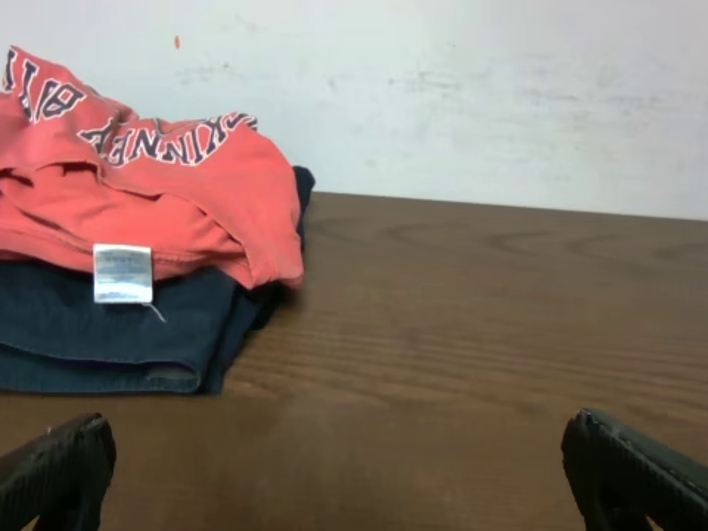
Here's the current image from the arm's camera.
Give me the range from the camera to point column 83, row 201.
A) 30 cm
B) 15 cm
C) 7 cm
D) 4 cm
A)
Compute the depth of point column 149, row 207 in camera coordinates.
A) 67 cm
B) 31 cm
C) 7 cm
D) 15 cm
B)
Camera-wise, point column 98, row 471 or point column 366, row 427, which is closer?
A) point column 98, row 471
B) point column 366, row 427
A)
Estimate the camera's range to point column 338, row 276.
A) 45 cm
B) 155 cm
C) 83 cm
A)
How far would I have to move to get from point column 366, row 427 to point column 649, row 412 in a straight line?
A) 14 cm
B) 29 cm
C) 20 cm
D) 10 cm
C)
If I'm looking through this camera, how far away is point column 649, row 412?
A) 68 cm
B) 17 cm
C) 34 cm
C)
